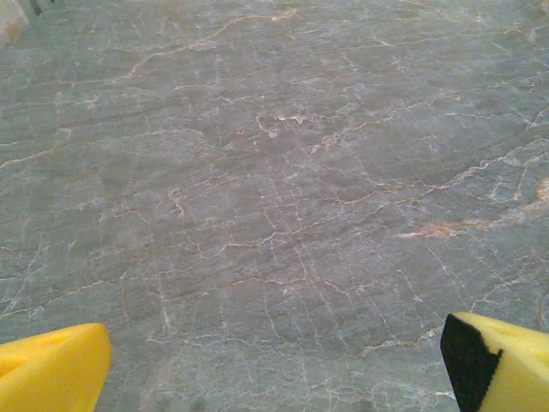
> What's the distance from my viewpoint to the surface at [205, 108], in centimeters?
26.3
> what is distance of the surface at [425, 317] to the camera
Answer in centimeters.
16.2
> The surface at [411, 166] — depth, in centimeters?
22.0
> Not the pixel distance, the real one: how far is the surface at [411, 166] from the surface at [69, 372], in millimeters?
209
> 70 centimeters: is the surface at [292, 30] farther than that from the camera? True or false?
False.
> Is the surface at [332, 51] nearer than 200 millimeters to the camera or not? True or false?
False.
